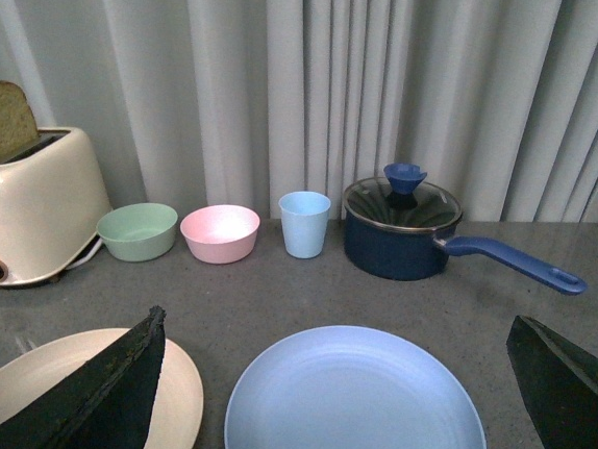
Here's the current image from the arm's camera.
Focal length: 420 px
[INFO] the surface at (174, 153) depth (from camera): 69.9 cm
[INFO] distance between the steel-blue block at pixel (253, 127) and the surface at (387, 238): steel-blue block not visible
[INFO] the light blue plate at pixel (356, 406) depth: 38.9 cm
